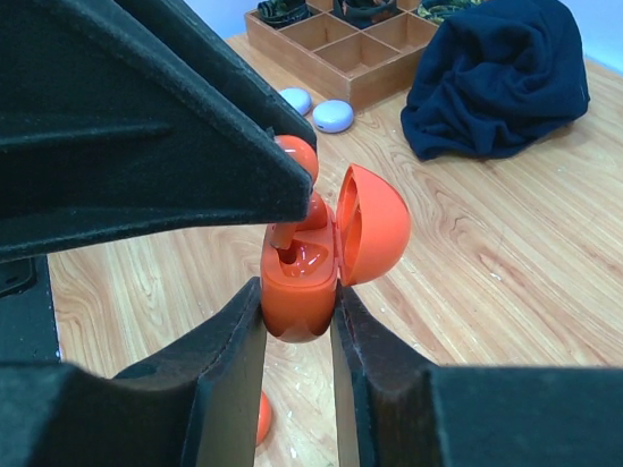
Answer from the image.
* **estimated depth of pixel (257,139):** 9.1 centimetres
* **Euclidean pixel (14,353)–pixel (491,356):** 38.6 centimetres
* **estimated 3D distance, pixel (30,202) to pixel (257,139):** 4.9 centimetres
